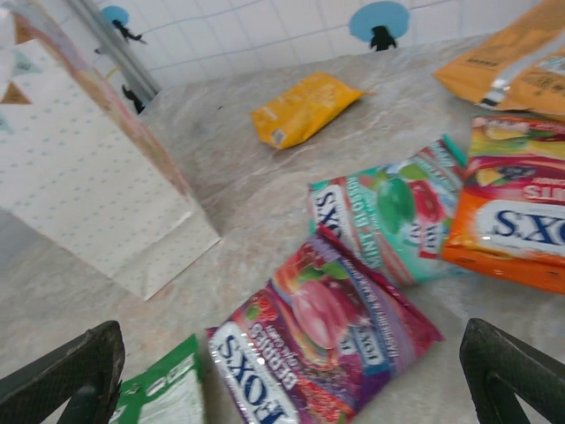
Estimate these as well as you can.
Query: How far is the teal packet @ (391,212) from the closed-fingertip point along each camera axis (x right, y down, z forward)? Report x, y, z in millimeters, measured from the fingertips.
Result: 84, -35, 187
